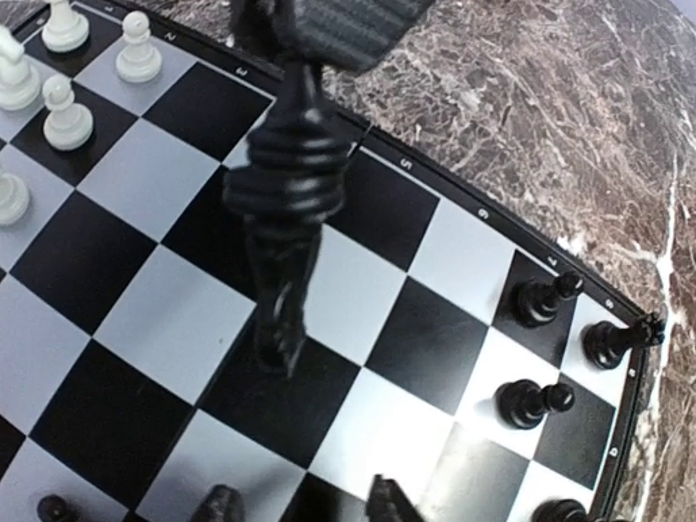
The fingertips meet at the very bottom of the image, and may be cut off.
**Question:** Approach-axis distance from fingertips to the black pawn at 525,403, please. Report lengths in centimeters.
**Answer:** 2.9 centimeters.

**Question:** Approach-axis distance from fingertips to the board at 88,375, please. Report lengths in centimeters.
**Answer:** 2.3 centimeters.

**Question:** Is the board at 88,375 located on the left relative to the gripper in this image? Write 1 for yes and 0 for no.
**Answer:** 1

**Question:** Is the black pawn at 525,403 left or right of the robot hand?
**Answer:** Right.

